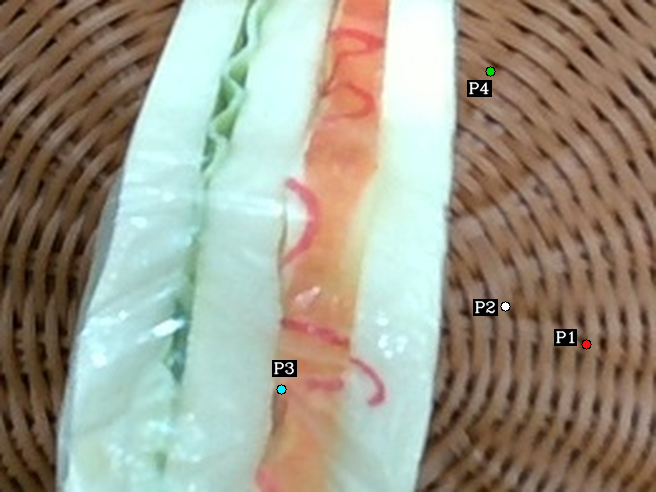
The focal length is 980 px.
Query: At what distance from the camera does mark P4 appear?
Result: 8.2 inches
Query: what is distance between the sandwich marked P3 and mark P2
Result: 3.7 inches
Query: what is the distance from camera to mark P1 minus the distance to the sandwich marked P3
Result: 3.2 inches
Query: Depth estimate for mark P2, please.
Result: 8.7 inches
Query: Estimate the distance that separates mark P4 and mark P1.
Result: 2.6 inches
